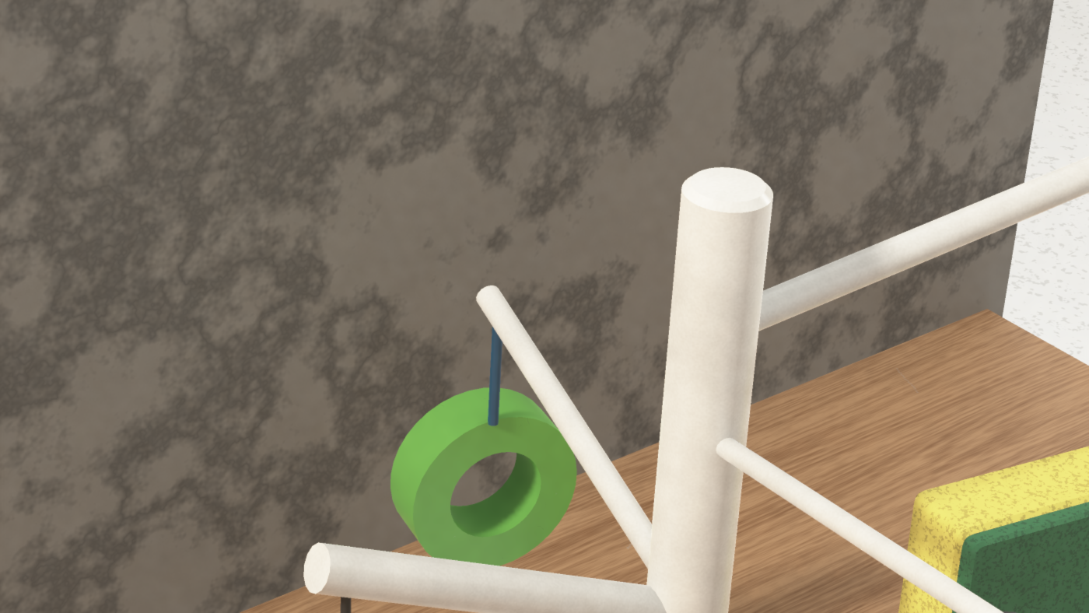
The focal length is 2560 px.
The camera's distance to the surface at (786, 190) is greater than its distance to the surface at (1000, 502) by 319 mm.
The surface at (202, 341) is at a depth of 874 mm.
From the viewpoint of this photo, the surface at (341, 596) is 642 mm away.
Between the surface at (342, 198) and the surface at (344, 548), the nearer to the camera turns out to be the surface at (344, 548).
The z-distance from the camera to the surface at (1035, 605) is 728 mm.
